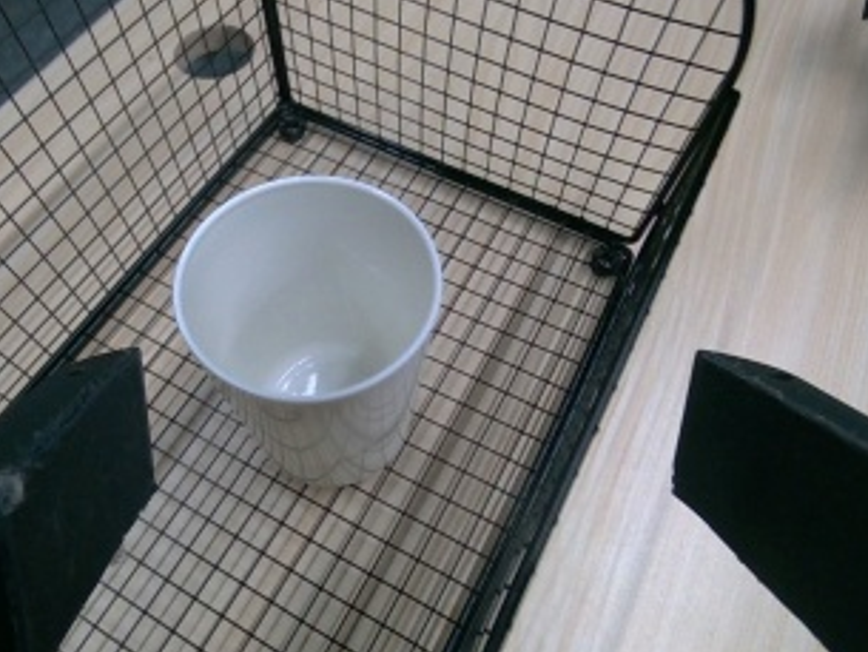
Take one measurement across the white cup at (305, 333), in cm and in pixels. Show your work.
Physical size ≈ 7.0 cm
Opposite edges: (226, 394), (432, 236)
Apparent size = √((432 - 226)² + (394 - 236)²) = 260 px
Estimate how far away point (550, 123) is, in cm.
34.2
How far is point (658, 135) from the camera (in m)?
0.34
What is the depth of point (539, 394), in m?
0.27
